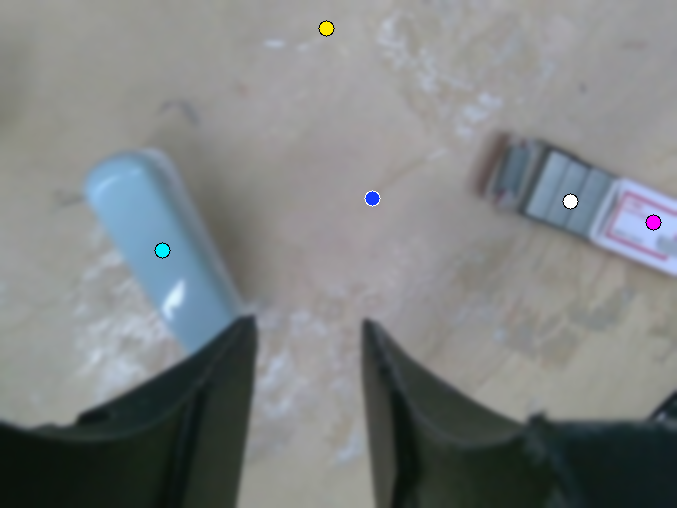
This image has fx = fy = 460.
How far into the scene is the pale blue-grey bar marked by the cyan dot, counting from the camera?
The pale blue-grey bar marked by the cyan dot lies at roughly 18.4 cm from the camera.
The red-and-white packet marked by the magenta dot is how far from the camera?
Looking through the camera, the red-and-white packet marked by the magenta dot is about 25.6 cm away.
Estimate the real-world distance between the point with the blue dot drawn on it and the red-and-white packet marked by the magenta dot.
The point with the blue dot drawn on it and the red-and-white packet marked by the magenta dot sit about 16.0 cm from each other.
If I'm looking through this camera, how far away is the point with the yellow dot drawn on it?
Seen from the camera, the point with the yellow dot drawn on it lies at a depth of 22.2 cm.
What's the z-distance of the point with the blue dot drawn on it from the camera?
From where the picture was taken, the point with the blue dot drawn on it is about 24.2 cm away.
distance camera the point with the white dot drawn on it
From the viewpoint of this photo, the point with the white dot drawn on it is 25.0 cm away.
